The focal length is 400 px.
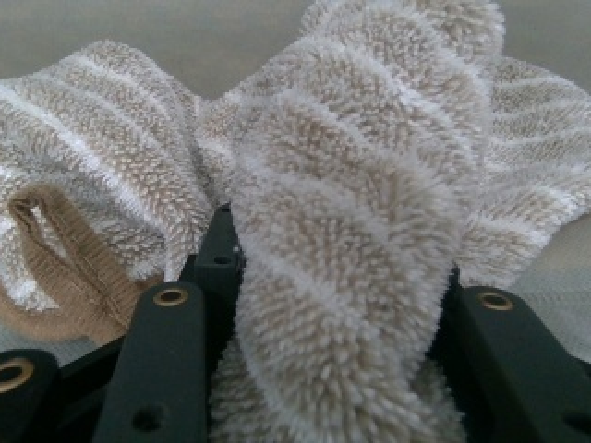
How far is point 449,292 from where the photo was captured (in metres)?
0.077

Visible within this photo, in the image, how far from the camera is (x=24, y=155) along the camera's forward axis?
0.292ft

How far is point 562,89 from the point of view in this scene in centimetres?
13.3

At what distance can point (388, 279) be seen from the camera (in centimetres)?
7.1

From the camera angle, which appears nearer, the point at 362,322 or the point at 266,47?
the point at 362,322

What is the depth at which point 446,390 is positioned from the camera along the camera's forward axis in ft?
0.228

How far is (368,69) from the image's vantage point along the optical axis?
0.280 feet

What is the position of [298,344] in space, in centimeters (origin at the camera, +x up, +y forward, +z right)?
(-2.0, 6.6, 0.0)

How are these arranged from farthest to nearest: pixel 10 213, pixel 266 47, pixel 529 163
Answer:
pixel 266 47 → pixel 529 163 → pixel 10 213

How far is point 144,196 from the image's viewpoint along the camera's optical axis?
92 millimetres

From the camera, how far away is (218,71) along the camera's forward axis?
166mm

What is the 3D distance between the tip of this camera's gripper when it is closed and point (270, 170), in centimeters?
3.5

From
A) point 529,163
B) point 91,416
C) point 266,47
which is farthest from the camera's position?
point 266,47

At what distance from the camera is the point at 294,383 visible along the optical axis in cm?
6.5

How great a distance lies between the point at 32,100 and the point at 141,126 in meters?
0.025

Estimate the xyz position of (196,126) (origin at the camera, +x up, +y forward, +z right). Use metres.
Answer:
(0.028, 0.115, -0.029)

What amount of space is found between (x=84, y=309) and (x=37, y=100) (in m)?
0.050

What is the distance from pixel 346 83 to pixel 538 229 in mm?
62

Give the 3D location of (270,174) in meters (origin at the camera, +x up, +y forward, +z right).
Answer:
(0.010, 0.084, -0.005)

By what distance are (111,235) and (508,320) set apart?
0.083 meters

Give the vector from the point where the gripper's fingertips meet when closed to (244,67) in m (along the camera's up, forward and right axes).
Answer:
(0.074, 0.055, -0.025)

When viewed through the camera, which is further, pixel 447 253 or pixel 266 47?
pixel 266 47

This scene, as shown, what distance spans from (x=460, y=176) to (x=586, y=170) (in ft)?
0.186

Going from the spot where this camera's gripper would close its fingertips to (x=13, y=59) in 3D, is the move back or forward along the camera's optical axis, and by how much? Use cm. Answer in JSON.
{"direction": "forward", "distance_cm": 5.1}

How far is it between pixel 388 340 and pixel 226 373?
1.14 inches

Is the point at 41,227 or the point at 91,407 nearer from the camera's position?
the point at 91,407

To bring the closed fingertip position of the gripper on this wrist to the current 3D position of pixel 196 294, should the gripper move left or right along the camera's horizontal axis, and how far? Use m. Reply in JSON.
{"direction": "left", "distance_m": 0.021}
